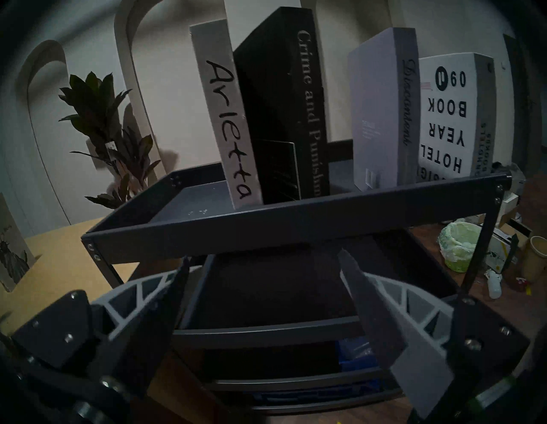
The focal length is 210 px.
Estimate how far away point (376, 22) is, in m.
1.321
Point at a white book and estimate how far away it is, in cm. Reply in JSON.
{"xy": [211, 43], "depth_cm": 19.1}
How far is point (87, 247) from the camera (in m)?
0.296
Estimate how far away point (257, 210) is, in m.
0.259
